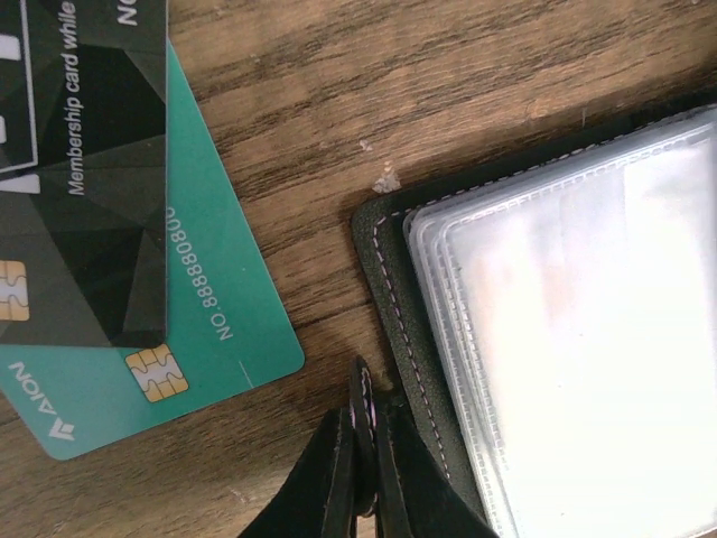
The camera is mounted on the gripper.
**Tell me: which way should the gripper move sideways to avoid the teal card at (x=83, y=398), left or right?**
right

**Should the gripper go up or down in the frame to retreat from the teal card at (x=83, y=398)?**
down

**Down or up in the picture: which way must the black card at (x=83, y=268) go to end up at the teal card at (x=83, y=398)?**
down

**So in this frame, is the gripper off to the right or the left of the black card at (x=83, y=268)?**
right

